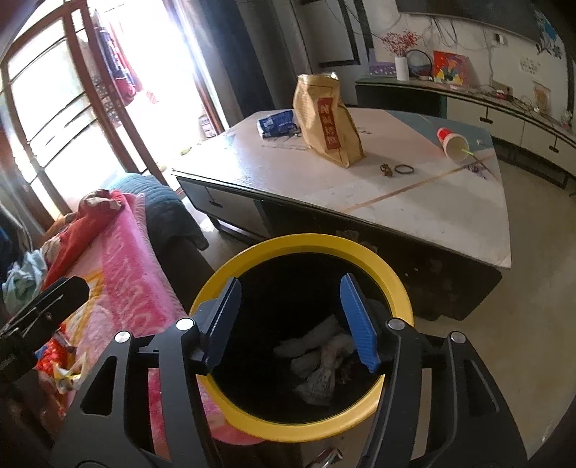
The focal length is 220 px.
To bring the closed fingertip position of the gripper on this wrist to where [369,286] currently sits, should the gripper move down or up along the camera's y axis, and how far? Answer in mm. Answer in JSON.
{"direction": "down", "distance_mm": 39}

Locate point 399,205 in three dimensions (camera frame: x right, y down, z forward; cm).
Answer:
(23.3, -5.0, 42.2)

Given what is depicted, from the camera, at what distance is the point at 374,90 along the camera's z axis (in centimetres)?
131.7

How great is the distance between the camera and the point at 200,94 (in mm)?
1574

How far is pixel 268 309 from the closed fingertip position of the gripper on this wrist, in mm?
260

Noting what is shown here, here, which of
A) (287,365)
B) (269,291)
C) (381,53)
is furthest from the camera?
(381,53)

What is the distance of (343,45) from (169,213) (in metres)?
2.044

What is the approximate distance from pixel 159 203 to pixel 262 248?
1.887ft

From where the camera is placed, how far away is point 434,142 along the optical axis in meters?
0.555

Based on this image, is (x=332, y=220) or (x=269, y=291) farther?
(x=332, y=220)

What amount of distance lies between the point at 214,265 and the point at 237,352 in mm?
809

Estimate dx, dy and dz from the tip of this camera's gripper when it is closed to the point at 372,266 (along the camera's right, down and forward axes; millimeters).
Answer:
(105, 10, 131)

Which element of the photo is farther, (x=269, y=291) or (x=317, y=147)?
(x=317, y=147)

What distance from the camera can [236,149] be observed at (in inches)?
34.58

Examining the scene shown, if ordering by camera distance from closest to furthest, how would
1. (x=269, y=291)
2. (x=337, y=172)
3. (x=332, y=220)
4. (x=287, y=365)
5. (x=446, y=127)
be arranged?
(x=269, y=291) < (x=287, y=365) < (x=332, y=220) < (x=337, y=172) < (x=446, y=127)

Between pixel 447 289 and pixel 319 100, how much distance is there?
52.8 centimetres

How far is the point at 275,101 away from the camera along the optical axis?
1.835 meters

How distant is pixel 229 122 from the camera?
1611 mm

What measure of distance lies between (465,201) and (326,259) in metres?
0.359

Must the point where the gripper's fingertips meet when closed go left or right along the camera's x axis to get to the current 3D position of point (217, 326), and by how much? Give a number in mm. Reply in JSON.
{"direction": "left", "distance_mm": 29}

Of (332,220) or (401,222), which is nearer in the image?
(401,222)

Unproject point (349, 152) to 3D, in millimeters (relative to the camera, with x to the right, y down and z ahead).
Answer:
(163, -204, 552)

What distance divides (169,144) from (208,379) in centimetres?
280.8

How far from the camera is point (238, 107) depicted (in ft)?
5.223

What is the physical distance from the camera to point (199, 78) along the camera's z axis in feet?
4.754

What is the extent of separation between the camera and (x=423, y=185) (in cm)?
44.2

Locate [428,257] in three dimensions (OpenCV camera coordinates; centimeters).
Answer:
(27.1, 5.4, 36.3)
